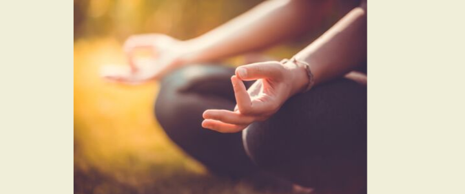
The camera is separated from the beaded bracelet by 1.45m.
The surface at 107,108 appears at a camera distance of 1.73m.
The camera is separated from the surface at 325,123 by 1.47m.
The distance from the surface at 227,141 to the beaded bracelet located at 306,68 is 0.27m.
